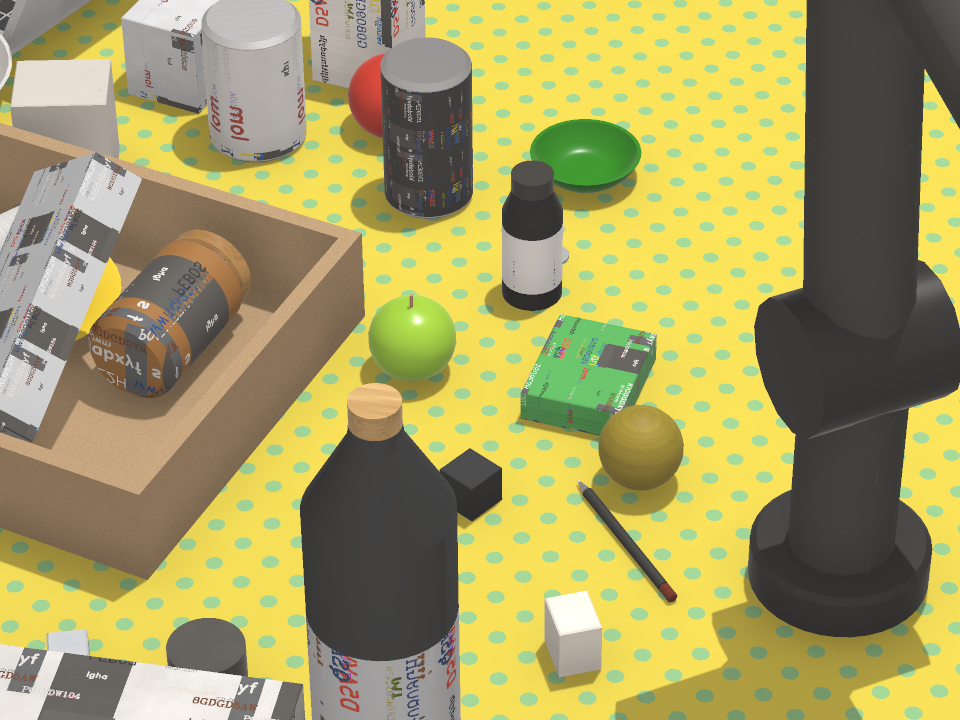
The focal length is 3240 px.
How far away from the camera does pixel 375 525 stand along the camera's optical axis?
1771mm

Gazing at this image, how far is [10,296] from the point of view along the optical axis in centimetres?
216.1

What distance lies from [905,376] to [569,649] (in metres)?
0.27

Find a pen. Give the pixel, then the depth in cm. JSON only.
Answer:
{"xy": [628, 543], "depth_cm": 211.3}

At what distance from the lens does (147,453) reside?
86.20 inches

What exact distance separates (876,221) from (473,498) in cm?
38.2

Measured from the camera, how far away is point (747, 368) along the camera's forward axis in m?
2.26

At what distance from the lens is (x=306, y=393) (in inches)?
88.20

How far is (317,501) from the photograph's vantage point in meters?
1.79

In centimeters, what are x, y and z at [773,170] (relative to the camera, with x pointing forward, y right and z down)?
(243.3, 22.1, -14.2)

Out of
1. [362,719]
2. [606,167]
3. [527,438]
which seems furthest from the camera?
[606,167]

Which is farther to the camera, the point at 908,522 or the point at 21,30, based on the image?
the point at 21,30

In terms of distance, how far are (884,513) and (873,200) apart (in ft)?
0.80

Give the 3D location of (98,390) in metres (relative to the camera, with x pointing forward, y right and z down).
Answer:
(2.240, -0.264, 0.021)

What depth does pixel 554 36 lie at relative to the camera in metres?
2.57

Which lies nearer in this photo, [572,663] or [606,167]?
[572,663]

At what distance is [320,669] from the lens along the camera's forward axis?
1855 mm

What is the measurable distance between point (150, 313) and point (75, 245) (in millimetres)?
81
